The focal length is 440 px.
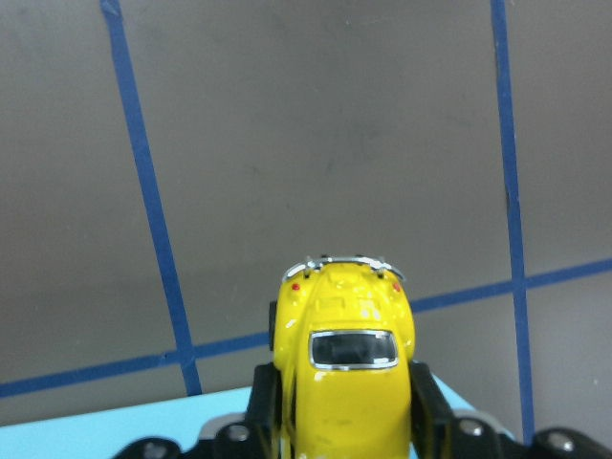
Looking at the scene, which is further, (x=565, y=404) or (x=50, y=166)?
(x=565, y=404)

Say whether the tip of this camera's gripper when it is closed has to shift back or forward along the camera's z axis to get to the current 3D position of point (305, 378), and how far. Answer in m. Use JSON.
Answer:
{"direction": "back", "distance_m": 0.034}

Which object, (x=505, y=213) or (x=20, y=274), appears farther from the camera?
(x=505, y=213)

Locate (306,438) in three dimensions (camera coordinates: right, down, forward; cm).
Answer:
(-0.1, 6.0, 12.4)

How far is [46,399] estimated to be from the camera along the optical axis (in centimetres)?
28.9

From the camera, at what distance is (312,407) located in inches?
4.86

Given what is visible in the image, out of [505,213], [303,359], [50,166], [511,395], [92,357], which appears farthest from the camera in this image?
[511,395]

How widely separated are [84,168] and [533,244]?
30.7 centimetres

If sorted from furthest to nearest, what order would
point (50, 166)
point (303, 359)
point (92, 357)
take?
point (92, 357)
point (50, 166)
point (303, 359)

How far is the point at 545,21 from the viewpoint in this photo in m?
0.296

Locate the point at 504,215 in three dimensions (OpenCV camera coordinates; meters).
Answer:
(0.137, -0.008, 0.314)

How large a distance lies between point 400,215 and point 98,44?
0.711 feet

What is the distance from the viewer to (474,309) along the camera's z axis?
1.054 feet

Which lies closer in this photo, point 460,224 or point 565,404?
point 460,224

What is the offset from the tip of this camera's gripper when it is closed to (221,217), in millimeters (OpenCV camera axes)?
(-69, -66, 127)

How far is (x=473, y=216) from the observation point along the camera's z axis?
310 mm

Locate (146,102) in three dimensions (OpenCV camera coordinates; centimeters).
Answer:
(-10.1, -7.6, 27.0)

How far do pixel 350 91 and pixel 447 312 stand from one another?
0.555ft

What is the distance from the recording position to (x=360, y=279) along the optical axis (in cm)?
14.2

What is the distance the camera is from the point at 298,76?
0.918ft

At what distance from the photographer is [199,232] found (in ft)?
0.938

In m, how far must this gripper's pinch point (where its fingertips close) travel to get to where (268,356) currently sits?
0.155

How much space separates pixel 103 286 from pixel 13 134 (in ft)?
0.346

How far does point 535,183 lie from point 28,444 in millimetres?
370

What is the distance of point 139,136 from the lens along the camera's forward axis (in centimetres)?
27.2

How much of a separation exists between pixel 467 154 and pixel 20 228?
0.956 feet

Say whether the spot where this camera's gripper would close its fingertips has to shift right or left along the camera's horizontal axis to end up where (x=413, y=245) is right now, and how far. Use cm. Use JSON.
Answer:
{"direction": "right", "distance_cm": 6.0}
